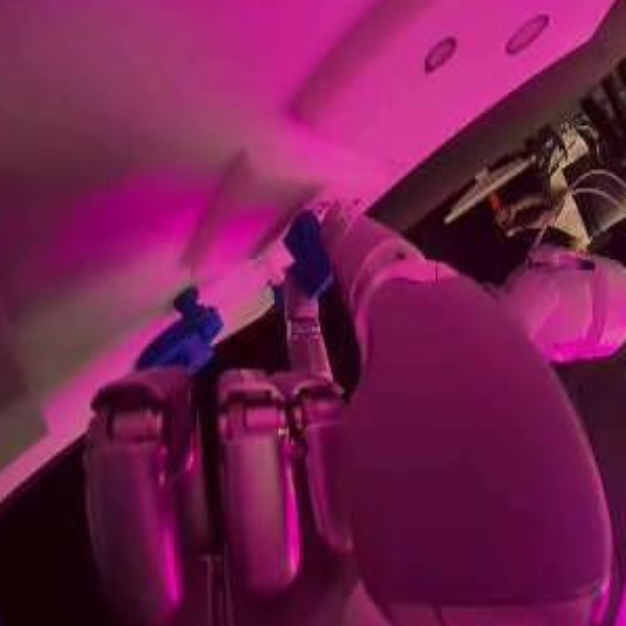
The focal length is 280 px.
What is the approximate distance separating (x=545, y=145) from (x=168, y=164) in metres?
1.43

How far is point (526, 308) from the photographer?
19.5cm

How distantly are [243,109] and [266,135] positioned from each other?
0.01 metres

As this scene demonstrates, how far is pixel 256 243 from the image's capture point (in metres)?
0.13

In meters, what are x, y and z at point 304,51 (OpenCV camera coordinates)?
(-0.004, -0.052, 0.061)

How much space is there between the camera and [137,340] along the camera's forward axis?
0.14 metres

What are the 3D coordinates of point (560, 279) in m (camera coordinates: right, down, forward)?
(0.224, -0.031, 0.194)

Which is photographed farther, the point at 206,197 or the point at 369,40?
the point at 206,197

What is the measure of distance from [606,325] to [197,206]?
1.206 ft

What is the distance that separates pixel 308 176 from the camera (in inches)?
4.34

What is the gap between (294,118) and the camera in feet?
0.27

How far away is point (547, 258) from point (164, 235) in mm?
306

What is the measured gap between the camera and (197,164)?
0.07 meters

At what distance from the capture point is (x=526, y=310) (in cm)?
19.5

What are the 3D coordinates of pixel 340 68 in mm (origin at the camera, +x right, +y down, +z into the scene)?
(5, -53, 67)

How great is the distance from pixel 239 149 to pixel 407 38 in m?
0.05

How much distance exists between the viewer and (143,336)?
0.14m

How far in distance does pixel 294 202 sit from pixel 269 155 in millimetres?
33

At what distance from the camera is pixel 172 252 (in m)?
0.10

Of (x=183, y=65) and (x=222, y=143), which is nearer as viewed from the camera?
(x=183, y=65)
